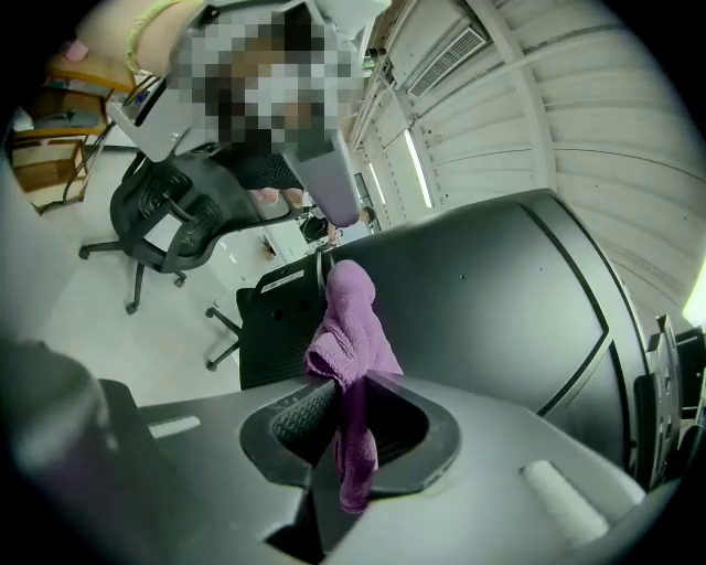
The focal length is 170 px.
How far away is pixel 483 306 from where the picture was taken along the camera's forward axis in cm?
14.4

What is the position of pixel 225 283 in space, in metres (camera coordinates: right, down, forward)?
(-1.137, -0.014, 1.282)

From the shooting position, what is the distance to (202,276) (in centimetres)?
106.2

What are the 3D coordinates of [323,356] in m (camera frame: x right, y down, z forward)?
(-0.016, 0.040, 0.088)

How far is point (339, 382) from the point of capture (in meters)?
0.084

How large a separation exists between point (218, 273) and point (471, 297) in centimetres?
170.4

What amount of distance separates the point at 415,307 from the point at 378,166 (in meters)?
4.875

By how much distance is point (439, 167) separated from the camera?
2.124 meters

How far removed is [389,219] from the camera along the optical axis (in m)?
4.649

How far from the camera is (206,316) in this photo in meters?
0.996

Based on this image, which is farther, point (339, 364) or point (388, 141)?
point (388, 141)

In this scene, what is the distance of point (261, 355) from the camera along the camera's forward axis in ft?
0.468

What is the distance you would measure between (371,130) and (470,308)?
17.205ft

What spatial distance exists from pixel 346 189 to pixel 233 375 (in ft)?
4.916

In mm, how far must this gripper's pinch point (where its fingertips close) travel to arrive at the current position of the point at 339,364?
19

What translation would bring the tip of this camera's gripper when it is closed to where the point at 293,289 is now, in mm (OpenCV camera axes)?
(-57, -48, 68)

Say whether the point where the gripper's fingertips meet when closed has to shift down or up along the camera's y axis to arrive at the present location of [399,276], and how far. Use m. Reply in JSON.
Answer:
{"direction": "up", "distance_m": 0.062}

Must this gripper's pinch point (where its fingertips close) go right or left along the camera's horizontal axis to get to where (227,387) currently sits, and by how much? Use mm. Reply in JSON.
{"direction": "left", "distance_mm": 902}

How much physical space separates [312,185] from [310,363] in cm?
10.6

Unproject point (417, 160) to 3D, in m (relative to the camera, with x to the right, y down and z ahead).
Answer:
(0.932, -1.792, 1.997)

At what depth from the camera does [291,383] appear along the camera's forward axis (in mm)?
77

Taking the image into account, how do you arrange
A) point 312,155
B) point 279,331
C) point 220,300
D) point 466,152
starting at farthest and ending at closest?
point 466,152 > point 220,300 > point 279,331 > point 312,155

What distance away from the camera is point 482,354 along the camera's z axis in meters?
0.125

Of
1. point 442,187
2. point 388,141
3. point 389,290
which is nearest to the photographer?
point 389,290

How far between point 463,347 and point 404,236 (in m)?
0.145

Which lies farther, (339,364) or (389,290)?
(389,290)

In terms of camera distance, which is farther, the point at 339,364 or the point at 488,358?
the point at 488,358
